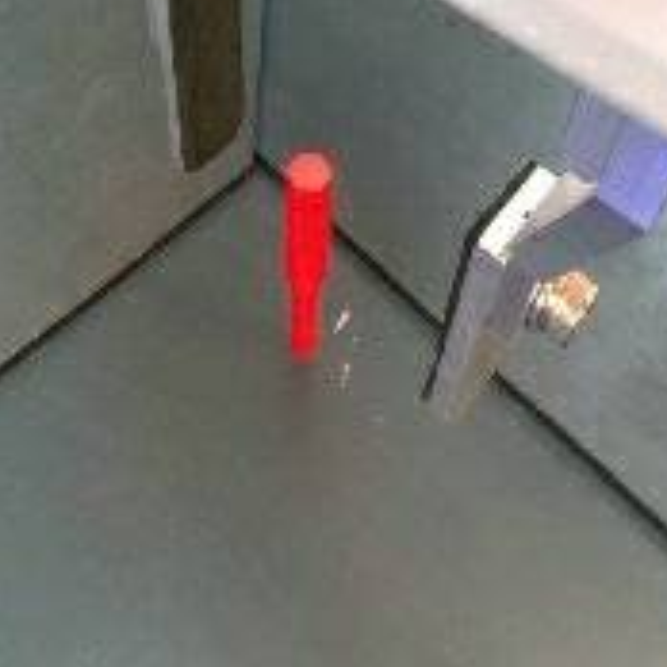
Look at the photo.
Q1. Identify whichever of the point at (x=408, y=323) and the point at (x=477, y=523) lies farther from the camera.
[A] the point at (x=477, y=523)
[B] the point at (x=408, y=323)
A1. [B] the point at (x=408, y=323)

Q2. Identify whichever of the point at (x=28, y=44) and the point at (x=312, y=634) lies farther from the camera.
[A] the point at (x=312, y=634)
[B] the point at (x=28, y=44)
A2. [B] the point at (x=28, y=44)

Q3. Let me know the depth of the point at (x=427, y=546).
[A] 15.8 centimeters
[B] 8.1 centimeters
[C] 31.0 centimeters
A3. [C] 31.0 centimeters

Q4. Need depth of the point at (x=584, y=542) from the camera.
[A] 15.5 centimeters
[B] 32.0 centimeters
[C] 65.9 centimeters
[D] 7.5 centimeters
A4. [B] 32.0 centimeters

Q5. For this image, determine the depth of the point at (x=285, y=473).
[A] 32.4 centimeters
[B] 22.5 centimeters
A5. [A] 32.4 centimeters

